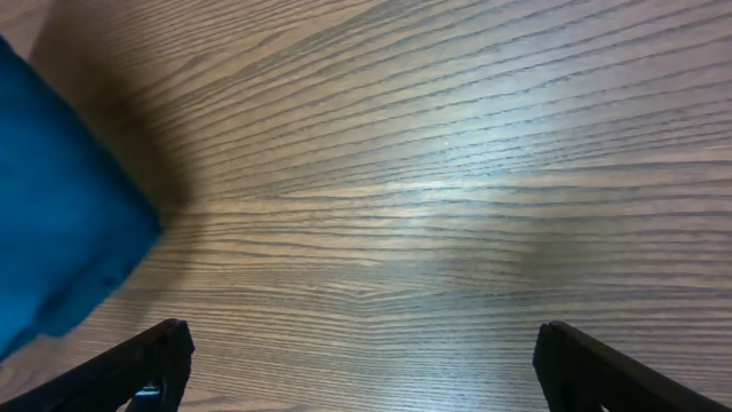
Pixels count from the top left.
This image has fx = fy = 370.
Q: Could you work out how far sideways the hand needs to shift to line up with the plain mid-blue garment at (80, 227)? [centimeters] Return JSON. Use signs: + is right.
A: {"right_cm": -18.5}
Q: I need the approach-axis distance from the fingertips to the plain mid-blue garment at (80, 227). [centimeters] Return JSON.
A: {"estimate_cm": 13.9}
